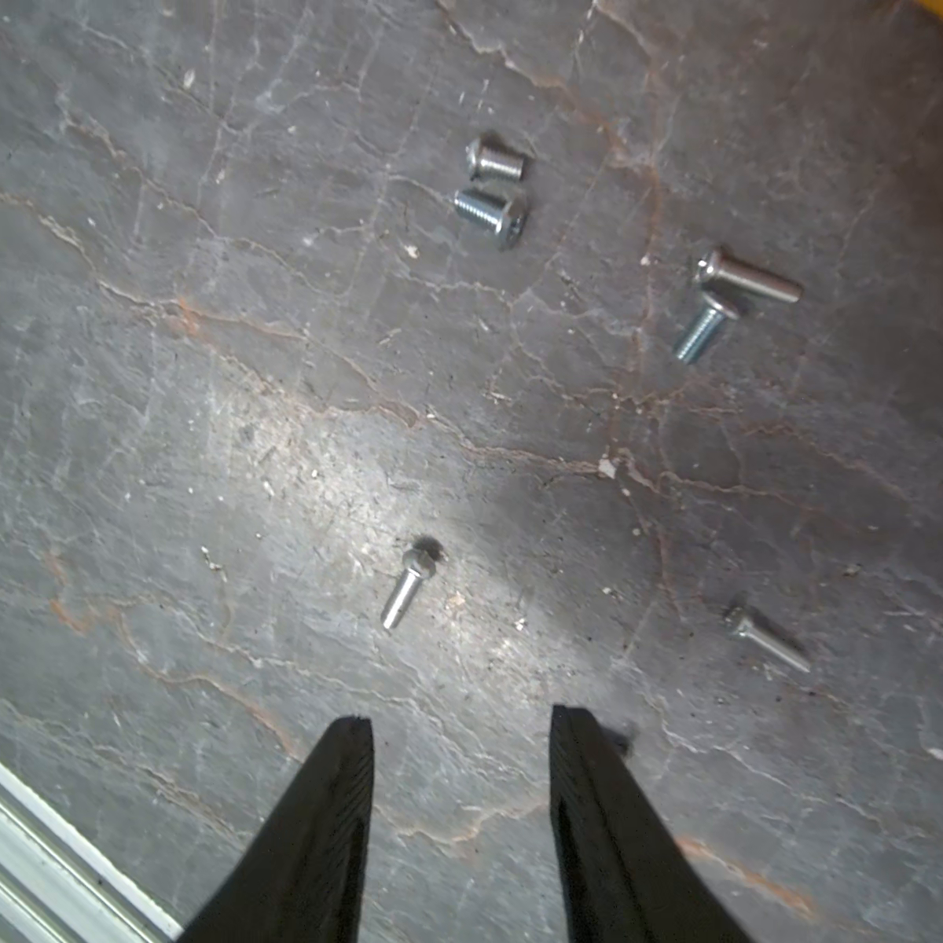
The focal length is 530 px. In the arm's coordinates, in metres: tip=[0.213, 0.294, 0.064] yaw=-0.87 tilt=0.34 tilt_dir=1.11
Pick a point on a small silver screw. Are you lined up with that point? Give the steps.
Small silver screw: at (417, 558)
Going straight down, the gripper lands at: (492, 617)
Offset right in the picture ≈ -0.020 m
Offset up in the picture ≈ 0.018 m
Picture right, in the arm's axes = (cos(yaw), sin(yaw)) = (cos(-0.87), sin(-0.87)) = (0.645, -0.764)
Picture up, in the arm's axes = (-sin(yaw), cos(yaw)) = (0.764, 0.645)
Move = offset right × picture right + offset up × picture up = -0.020 × (0.645, -0.764) + 0.018 × (0.764, 0.645) = (0.001, 0.027) m
New position = tip + move = (0.213, 0.294) + (0.001, 0.027) = (0.214, 0.321) m
Length of the move = √(0.001² + 0.027²) = 0.027 m
Lined up (within 0.02 m)? 0.027 ≥ 0.02, so no
